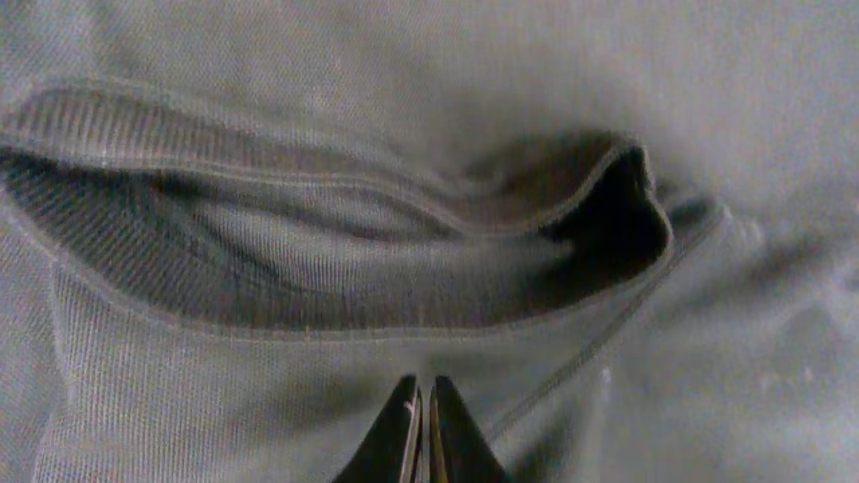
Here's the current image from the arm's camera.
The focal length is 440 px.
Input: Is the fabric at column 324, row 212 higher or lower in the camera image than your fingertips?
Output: higher
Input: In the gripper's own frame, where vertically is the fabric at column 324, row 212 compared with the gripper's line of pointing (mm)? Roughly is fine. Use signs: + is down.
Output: -29
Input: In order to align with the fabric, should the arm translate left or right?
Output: left
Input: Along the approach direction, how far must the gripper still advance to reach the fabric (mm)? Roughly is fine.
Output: 35
